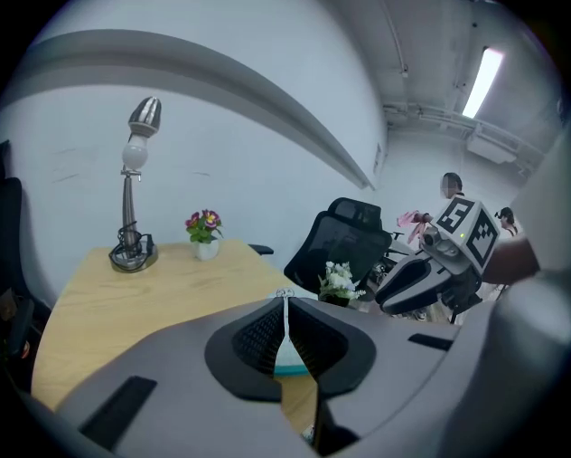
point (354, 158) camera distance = 138 centimetres
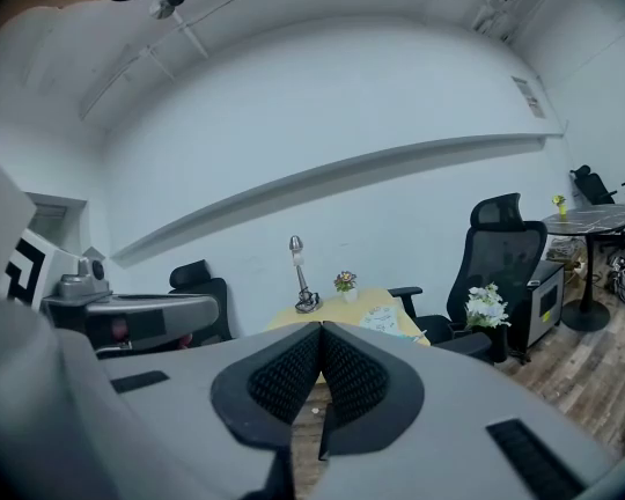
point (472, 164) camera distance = 100 centimetres
